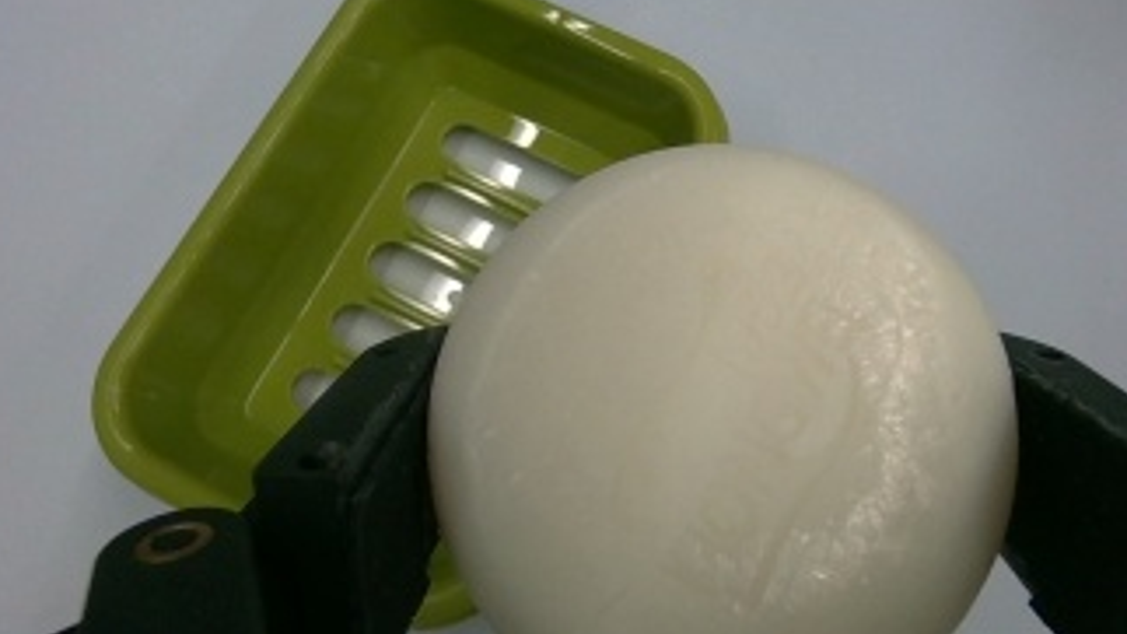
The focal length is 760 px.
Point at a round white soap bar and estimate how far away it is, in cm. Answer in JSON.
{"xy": [726, 418], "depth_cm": 7.4}
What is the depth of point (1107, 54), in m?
0.212
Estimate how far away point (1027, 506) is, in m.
0.084
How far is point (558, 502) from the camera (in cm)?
7.4
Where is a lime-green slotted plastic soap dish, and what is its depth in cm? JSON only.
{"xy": [467, 96], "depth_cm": 19.8}
